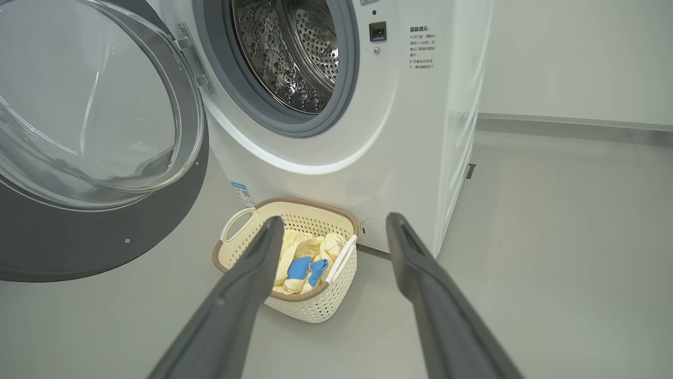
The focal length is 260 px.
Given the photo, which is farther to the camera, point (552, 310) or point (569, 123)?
point (569, 123)

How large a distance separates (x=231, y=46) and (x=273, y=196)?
352mm

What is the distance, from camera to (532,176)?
2.381 feet

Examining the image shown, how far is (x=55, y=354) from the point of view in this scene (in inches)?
22.63

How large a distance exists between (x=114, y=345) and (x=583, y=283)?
0.998m

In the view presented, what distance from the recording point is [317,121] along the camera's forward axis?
1.537ft

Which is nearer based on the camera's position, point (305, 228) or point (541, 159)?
point (305, 228)

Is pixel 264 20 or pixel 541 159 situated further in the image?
pixel 541 159

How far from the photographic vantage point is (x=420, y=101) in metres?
0.336

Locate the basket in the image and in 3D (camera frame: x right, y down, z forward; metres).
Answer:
(316, 305), at (-0.033, 0.202, 0.447)

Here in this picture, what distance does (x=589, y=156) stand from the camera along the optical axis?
2.407 ft

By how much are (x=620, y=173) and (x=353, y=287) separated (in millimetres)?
776

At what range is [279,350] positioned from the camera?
1.641ft

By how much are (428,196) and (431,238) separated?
104 mm

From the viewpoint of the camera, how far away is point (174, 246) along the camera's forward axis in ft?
2.605

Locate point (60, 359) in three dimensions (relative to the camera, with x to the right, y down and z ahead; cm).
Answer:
(-64.1, 40.3, 56.2)

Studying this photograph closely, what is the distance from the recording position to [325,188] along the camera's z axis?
1.820 feet

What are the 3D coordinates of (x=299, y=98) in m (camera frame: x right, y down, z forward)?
(-0.073, -0.181, 0.534)
